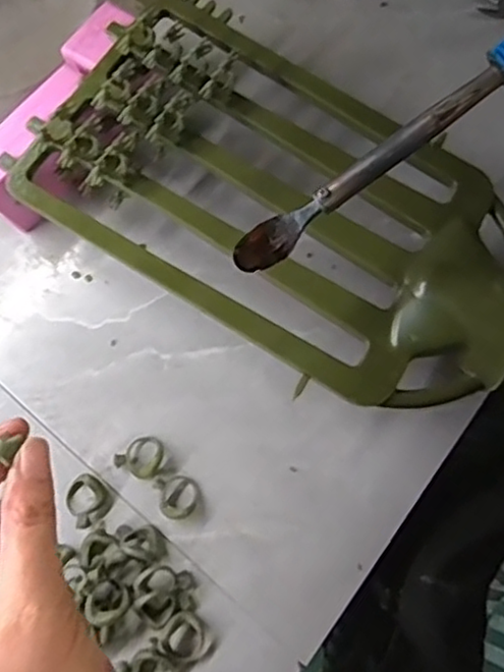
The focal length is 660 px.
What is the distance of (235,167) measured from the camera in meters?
0.426

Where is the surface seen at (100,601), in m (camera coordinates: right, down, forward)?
(-0.087, 0.152, 0.439)

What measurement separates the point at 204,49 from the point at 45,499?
0.289 meters

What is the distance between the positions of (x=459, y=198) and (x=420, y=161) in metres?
0.038

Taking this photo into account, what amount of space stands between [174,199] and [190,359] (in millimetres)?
114

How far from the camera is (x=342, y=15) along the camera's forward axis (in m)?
0.524

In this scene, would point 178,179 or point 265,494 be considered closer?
point 265,494

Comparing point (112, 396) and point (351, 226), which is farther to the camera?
point (112, 396)

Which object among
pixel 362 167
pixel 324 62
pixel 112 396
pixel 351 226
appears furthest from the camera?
pixel 324 62

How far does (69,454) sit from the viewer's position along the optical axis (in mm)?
468

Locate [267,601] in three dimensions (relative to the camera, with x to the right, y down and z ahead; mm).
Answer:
(12, 157, 437)

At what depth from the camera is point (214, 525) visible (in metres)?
0.445

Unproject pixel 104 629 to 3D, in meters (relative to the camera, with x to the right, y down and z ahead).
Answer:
(-0.082, 0.165, 0.430)

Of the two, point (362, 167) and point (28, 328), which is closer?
point (362, 167)

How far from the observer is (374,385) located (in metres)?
0.407

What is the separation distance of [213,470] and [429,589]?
0.524 ft

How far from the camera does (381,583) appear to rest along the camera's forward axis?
46.8 centimetres

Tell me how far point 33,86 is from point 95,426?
24.9 centimetres

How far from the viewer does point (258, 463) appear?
45.2 cm

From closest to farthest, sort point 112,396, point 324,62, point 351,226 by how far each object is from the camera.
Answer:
point 351,226 < point 112,396 < point 324,62

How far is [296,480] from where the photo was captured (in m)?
0.447

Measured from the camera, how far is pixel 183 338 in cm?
47.3

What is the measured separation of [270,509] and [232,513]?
0.024 metres
